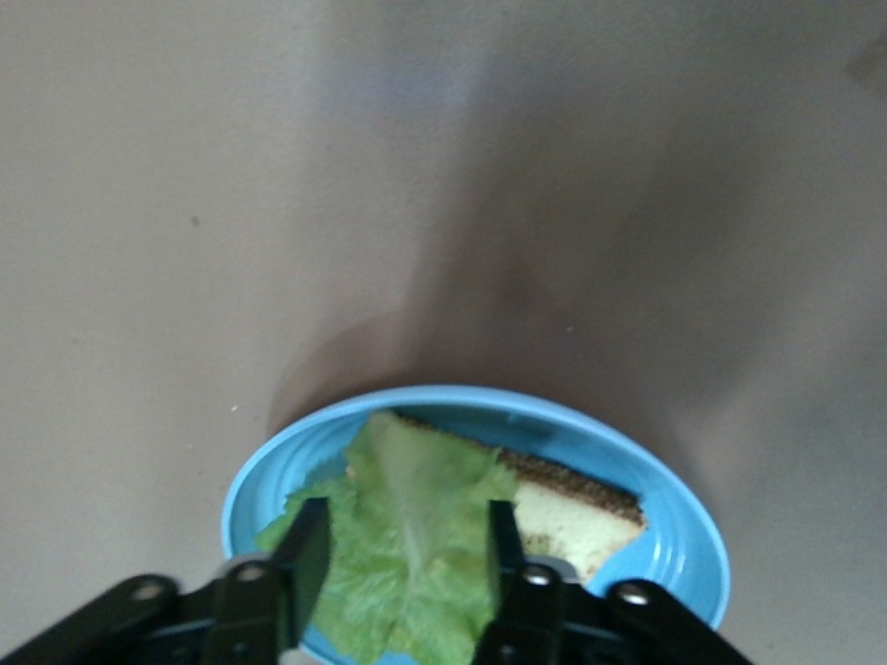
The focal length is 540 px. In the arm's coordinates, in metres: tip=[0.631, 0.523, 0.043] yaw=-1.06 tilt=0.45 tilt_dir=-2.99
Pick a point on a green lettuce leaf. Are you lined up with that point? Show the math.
Green lettuce leaf: pixel (408, 582)
Where the gripper would land: (424, 481)
Error right in the image: about -0.006 m
Error up in the image: about -0.050 m
Image right, in the arm's axes = (cos(yaw), sin(yaw)) = (cos(-1.06), sin(-1.06)) = (0.489, -0.872)
Image up, in the arm's axes = (-sin(yaw), cos(yaw)) = (0.872, 0.489)
Move = error right * image right + error up * image up = -0.006 * (0.489, -0.872) + (-0.050) * (0.872, 0.489) = (-0.047, -0.019) m
Target = tip + move = (0.631, 0.523) + (-0.047, -0.019) = (0.584, 0.504) m
Distance to move = sqrt((-0.047)^2 + (-0.019)^2) = 0.051 m
Lined up (within 0.02 m)? 0.051 >= 0.02, so no
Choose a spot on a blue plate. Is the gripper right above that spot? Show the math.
Blue plate: pixel (679, 553)
Where the gripper would land: (424, 481)
Error right in the image: about 0.094 m
Error up in the image: about -0.040 m
Image right, in the arm's axes = (cos(yaw), sin(yaw)) = (cos(-1.06), sin(-1.06)) = (0.489, -0.872)
Image up, in the arm's axes = (-sin(yaw), cos(yaw)) = (0.872, 0.489)
Move = error right * image right + error up * image up = 0.094 * (0.489, -0.872) + (-0.040) * (0.872, 0.489) = (0.011, -0.102) m
Target = tip + move = (0.631, 0.523) + (0.011, -0.102) = (0.642, 0.421) m
Distance to move = sqrt(0.011^2 + (-0.102)^2) = 0.103 m
Lined up (within 0.02 m)? 0.103 >= 0.02, so no
